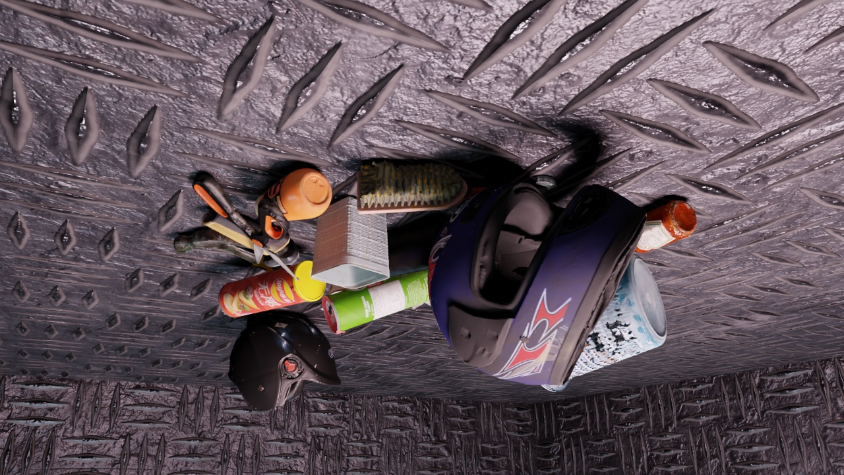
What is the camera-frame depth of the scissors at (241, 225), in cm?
86.1
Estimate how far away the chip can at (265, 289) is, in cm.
109.1
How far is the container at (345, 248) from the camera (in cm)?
90.6
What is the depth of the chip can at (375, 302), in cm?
110.0
